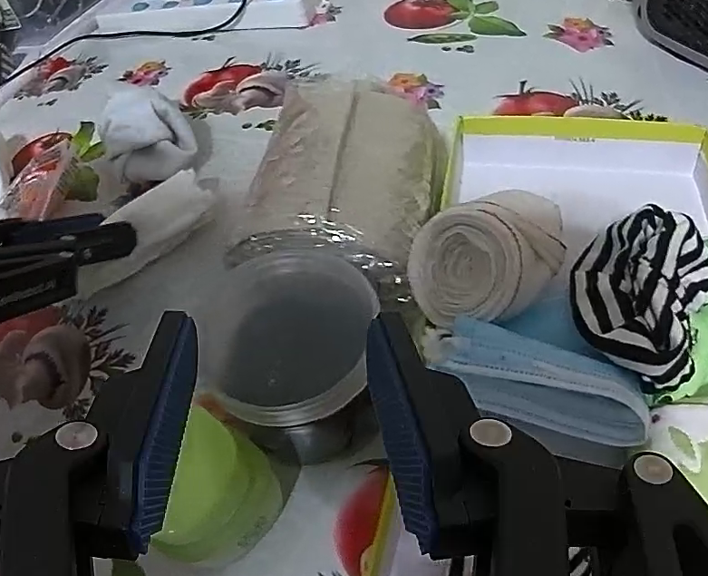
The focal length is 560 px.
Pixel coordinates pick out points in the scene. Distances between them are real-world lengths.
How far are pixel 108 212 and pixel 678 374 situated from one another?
33.5 centimetres

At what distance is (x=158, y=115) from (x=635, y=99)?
12.71 inches

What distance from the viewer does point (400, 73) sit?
38.6cm

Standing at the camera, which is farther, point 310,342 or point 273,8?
point 273,8

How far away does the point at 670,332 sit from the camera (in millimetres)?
172

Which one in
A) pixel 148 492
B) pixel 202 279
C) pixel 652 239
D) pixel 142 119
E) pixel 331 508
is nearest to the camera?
pixel 148 492

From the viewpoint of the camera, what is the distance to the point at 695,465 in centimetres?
16.4

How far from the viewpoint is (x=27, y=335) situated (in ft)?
0.935

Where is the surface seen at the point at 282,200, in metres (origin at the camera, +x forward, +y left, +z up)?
(0.230, 0.030, 0.036)

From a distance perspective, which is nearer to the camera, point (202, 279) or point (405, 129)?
point (405, 129)

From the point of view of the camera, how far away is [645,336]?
178mm

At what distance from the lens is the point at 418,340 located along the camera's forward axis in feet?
0.712

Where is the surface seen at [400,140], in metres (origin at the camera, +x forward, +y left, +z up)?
(0.257, -0.023, 0.069)

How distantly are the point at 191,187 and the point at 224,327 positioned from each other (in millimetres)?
131

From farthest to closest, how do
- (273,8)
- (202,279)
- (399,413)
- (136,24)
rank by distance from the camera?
(136,24)
(273,8)
(202,279)
(399,413)

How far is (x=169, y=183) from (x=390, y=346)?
22.9cm

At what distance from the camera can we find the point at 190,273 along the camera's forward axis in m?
0.299

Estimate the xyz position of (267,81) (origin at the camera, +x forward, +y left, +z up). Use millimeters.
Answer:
(407, 65, 160)

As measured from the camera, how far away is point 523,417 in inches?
7.49

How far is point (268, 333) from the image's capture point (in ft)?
0.652

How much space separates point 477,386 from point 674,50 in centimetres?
33.4

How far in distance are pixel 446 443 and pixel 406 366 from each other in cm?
2.2

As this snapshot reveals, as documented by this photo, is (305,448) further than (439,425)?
Yes
